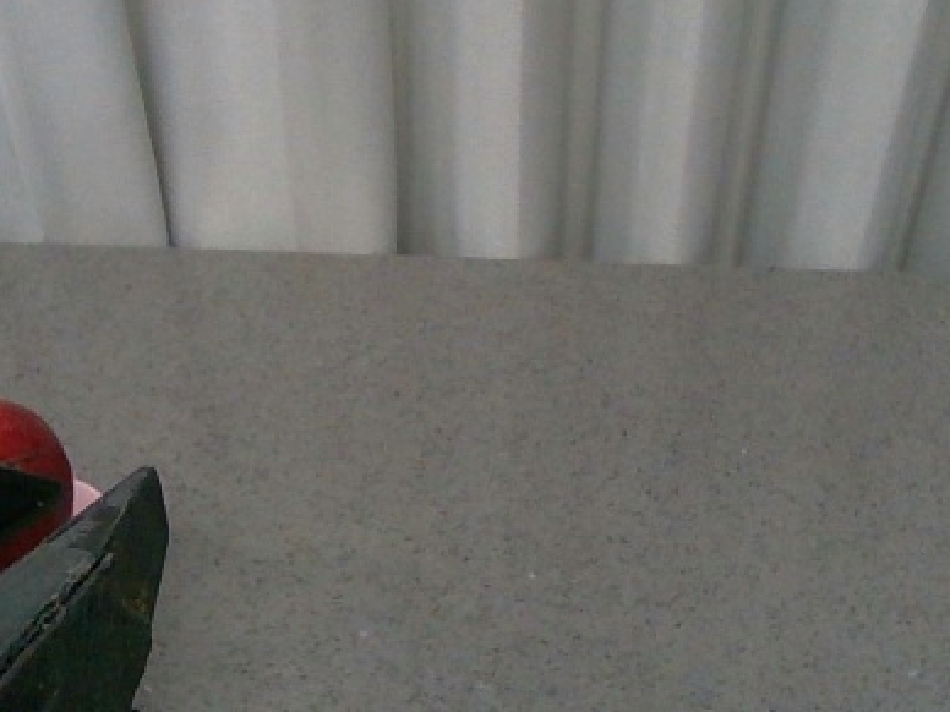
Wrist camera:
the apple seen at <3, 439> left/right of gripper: left
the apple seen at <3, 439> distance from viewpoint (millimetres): 361
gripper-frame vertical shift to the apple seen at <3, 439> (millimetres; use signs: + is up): -165
